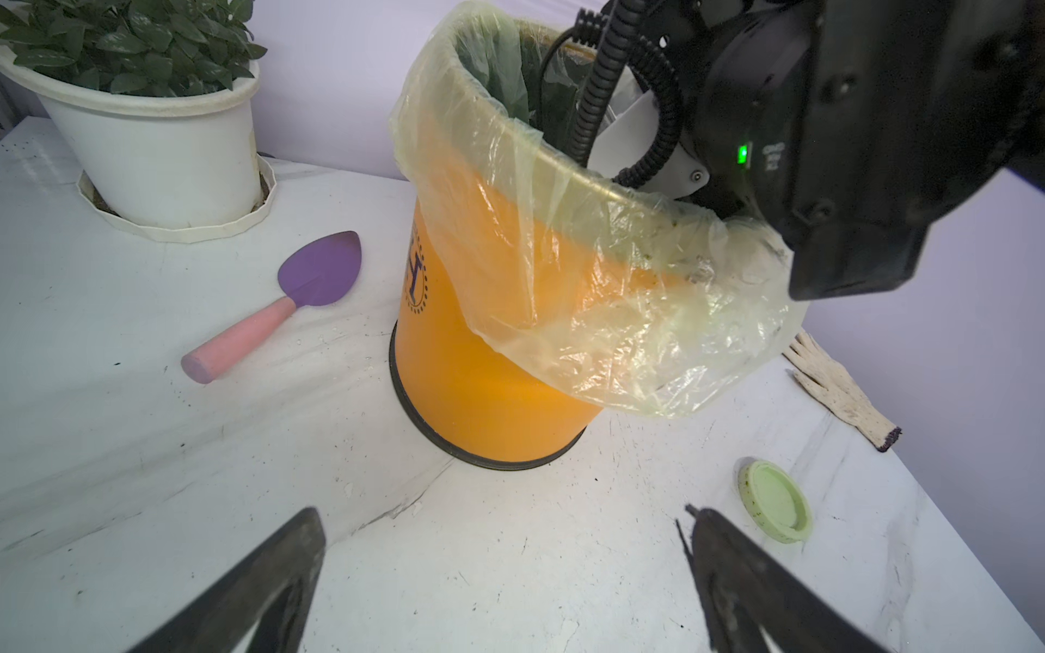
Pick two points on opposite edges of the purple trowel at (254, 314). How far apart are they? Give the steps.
Real span ~ 19.7 cm
Edges: (181, 362), (360, 247)
Span in the image = sqrt((360 - 181)**2 + (362 - 247)**2) = 213 px
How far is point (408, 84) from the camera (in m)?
0.182
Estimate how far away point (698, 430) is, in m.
0.448
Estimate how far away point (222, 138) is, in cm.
32.7
